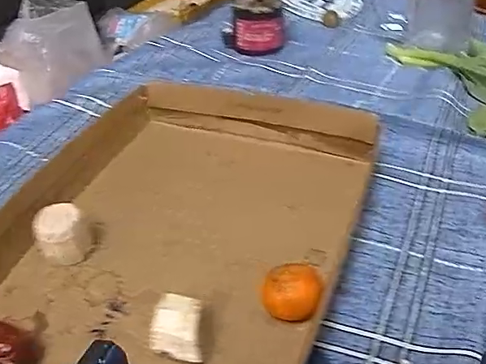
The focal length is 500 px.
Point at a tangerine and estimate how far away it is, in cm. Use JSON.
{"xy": [292, 291], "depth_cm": 25.1}
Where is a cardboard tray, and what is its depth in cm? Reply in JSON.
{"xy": [227, 125], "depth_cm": 40.3}
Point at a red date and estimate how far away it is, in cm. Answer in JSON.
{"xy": [3, 344], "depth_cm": 21.5}
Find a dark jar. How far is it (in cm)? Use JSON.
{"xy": [257, 28], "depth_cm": 51.9}
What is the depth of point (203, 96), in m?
0.396
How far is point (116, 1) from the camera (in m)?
1.204
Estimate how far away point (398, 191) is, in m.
0.361
